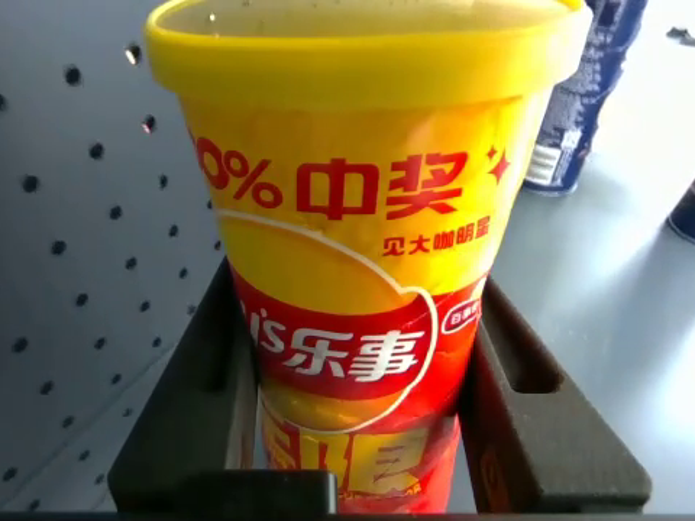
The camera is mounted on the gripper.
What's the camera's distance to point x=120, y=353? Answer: Point x=120, y=353 sits about 19.7 cm away.
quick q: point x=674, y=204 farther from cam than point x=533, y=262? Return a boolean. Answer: True
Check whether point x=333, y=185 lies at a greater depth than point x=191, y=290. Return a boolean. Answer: False
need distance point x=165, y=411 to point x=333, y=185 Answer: I'd say 4.5 cm.
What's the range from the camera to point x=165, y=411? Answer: The camera is 7.5 cm from point x=165, y=411.
